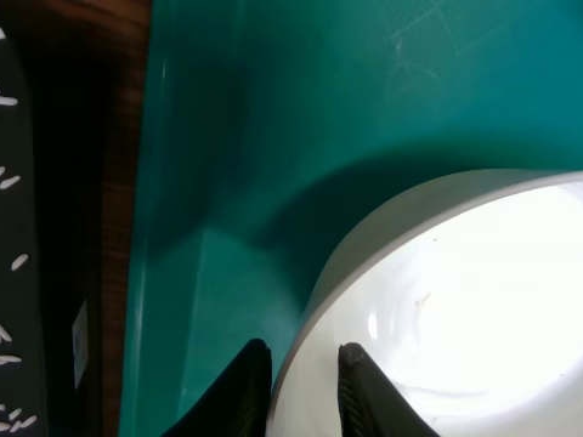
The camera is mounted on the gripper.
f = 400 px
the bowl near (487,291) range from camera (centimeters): 11.6
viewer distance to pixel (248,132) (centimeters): 10.7
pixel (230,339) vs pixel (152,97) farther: pixel (230,339)
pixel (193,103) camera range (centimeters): 10.4
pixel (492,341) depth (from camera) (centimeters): 12.2
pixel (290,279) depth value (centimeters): 12.2
